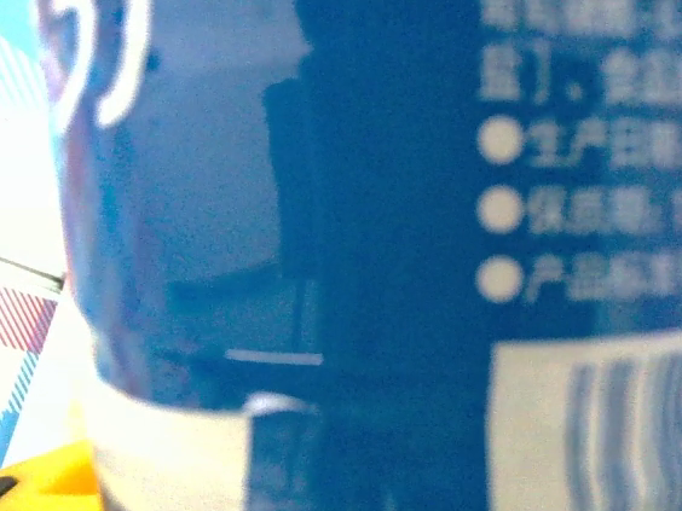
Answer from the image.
am i right that the point at (10,355) is further from camera than the point at (46,192)
Yep

what is distance of the point at (44,407) to the camera
Close to 0.646 metres.

Guess how far the point at (45,234) is from the lens.
It's about 0.638 metres away.

Depth check: is the point at (30,262) in front of the point at (11,487) from the camera's point of view?
Nope

Camera-to-point at (61,273) range?
It's roughly 0.765 metres from the lens.

